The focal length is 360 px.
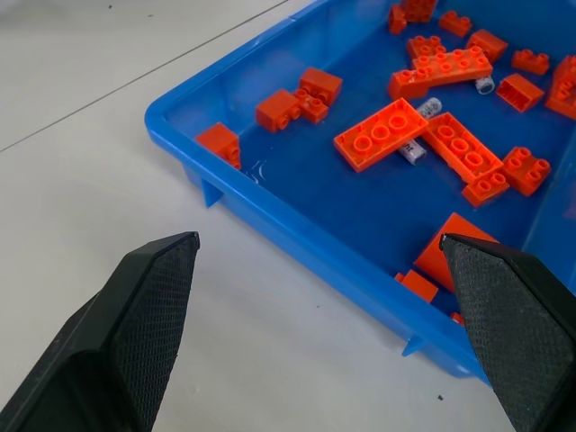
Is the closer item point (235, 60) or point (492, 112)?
point (235, 60)

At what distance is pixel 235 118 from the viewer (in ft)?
0.806

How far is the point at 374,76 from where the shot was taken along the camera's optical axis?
0.305 m

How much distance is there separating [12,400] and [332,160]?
0.220 m

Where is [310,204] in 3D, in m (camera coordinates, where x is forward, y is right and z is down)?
(0.229, 0.014, -0.008)

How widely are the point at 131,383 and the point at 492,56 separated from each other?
14.75 inches

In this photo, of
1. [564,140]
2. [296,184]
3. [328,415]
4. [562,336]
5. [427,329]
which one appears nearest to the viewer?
[562,336]

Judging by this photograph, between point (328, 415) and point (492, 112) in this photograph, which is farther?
point (492, 112)

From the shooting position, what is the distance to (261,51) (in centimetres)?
22.9

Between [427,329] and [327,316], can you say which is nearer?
[427,329]

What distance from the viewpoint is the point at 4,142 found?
0.778 feet

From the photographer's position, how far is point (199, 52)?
11.39 inches

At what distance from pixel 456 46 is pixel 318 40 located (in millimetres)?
152

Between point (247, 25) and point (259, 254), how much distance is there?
0.220 m

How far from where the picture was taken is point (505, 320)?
2.84 inches

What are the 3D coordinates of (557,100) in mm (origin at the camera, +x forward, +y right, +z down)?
(289, 223, -97)

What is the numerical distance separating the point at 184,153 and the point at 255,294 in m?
0.081

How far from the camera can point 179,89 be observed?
7.84 inches

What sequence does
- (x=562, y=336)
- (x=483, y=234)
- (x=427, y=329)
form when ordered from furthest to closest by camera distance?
(x=483, y=234)
(x=427, y=329)
(x=562, y=336)

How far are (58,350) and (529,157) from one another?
295 mm

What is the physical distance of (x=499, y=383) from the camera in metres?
0.076

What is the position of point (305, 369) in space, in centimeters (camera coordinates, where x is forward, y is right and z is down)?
(17.2, 0.8, 7.4)

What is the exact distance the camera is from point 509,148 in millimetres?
267
